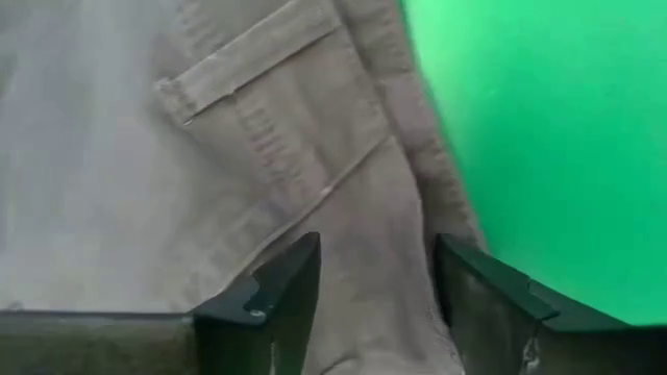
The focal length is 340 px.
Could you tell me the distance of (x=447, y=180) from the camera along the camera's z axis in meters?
0.107

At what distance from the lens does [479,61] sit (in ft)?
0.331

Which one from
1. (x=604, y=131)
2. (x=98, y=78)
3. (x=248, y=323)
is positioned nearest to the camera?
(x=248, y=323)

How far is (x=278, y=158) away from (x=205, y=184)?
31 mm

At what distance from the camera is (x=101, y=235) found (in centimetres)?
14.3

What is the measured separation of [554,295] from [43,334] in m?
0.080

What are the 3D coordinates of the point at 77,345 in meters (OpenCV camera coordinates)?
(-0.028, 0.017, 0.036)

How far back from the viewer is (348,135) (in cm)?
11.2

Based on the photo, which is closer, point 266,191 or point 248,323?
point 248,323

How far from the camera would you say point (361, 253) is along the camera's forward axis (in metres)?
0.111

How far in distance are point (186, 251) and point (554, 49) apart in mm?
140

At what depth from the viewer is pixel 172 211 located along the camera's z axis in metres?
0.129

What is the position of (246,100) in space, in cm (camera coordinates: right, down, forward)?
(-3.1, -3.1, 11.6)

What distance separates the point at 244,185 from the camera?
0.122 m

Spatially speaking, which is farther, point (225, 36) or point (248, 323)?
point (225, 36)

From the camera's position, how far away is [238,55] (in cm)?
11.4

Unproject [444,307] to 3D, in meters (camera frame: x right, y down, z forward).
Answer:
(0.031, 0.033, 0.095)

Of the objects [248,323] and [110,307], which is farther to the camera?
[110,307]

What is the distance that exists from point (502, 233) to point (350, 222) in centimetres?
4.8

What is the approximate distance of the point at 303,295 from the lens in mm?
80

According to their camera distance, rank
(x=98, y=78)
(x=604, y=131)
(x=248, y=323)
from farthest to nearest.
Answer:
(x=98, y=78)
(x=604, y=131)
(x=248, y=323)

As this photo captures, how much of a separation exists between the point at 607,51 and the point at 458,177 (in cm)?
5.1

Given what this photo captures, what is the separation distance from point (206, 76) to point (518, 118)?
102mm
